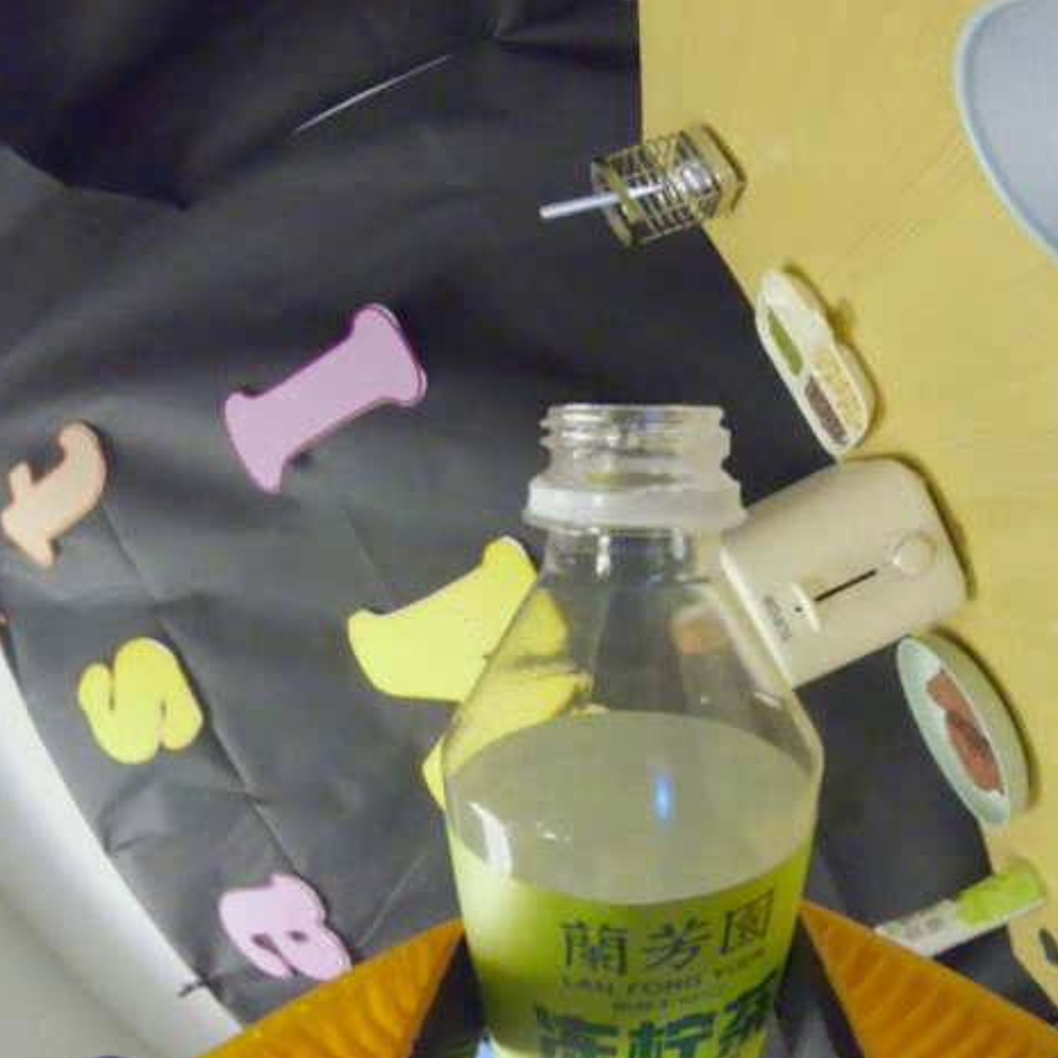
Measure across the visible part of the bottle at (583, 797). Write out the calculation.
True size: about 5.4 cm
Endpoints: (447, 797), (815, 797)
Size in pixels = 815 - 447 = 368 px
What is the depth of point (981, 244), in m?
0.309
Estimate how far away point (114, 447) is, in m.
0.843
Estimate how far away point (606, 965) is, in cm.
9.7
